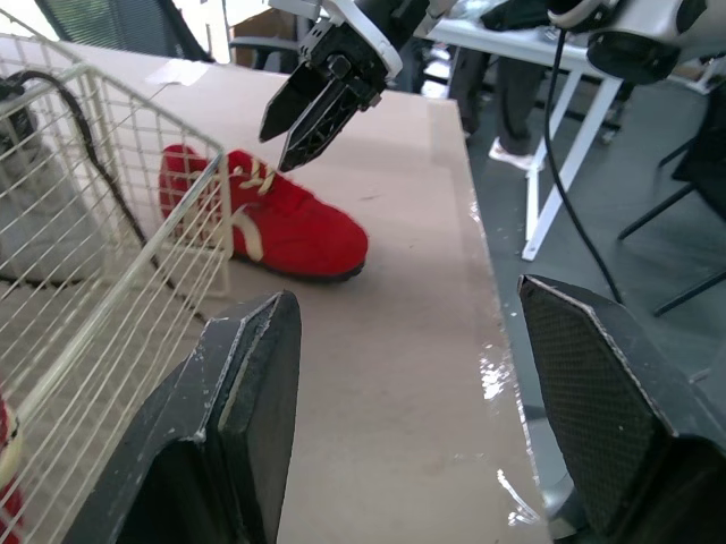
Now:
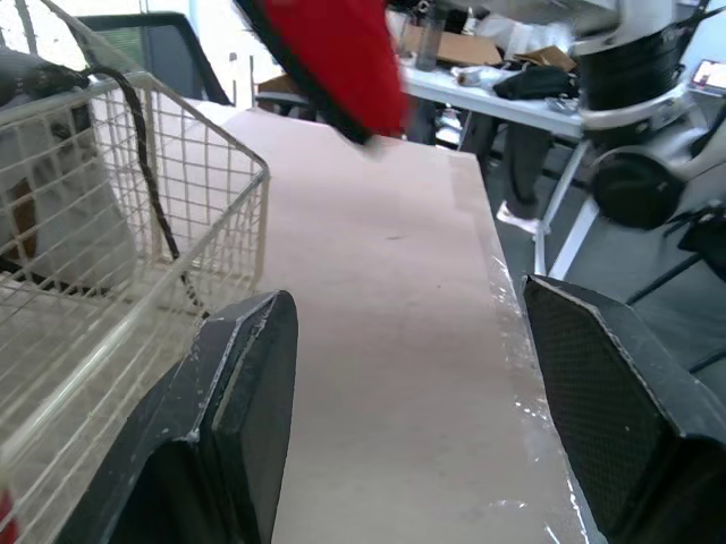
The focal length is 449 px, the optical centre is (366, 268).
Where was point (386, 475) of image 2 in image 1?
[355, 437]
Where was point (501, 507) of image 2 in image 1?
[462, 460]
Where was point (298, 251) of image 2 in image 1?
hidden
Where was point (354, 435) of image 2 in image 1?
[326, 402]
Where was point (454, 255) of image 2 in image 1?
[428, 213]
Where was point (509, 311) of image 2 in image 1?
[481, 269]
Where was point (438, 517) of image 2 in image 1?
[402, 472]
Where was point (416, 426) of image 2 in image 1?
[385, 389]
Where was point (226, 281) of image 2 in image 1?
[198, 258]
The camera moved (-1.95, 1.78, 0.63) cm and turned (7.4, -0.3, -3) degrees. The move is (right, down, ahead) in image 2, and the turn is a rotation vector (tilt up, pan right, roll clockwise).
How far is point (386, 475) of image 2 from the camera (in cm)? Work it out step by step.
Match in image 1: (355, 437)
Lens distortion: small
Corrected for the turn = (355, 437) rotated by (-7.4, 0.3, 3) degrees = (346, 506)
Shift in x = 346 - 386 = -40 px
Pixels from centre = 346 - 366 = -20 px
Depth = (focal length * move right - pixels from centre * move ahead) / shift = (449 * (-1.95) - (-20) * 0.63) / (-40) = (-875.55 - (-12.6)) / (-40) = -862.95 / (-40) = 21.6 cm
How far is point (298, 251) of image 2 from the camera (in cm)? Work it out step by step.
Match in image 1: hidden, so can't triangulate
Depth by eye: about 36.9 cm
